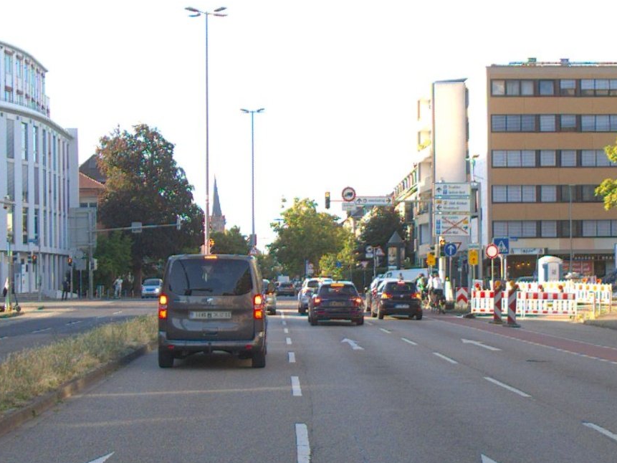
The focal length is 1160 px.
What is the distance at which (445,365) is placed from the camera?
20775mm

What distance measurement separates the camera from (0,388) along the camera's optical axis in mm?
13904

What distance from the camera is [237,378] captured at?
18113 millimetres

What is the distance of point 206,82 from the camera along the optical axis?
5815 cm

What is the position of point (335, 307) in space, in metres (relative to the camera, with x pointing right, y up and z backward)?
(0.86, -2.35, -37.75)

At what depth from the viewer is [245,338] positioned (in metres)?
19.2

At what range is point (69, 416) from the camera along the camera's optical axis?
41.8ft

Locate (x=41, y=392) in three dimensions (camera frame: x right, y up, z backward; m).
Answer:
(-3.22, -1.85, -13.89)

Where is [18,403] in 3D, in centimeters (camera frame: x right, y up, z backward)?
(-318, -180, -1265)

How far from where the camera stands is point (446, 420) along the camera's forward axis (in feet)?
41.8

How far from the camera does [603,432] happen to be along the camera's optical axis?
11693 millimetres

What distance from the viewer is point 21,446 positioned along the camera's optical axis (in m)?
10.6
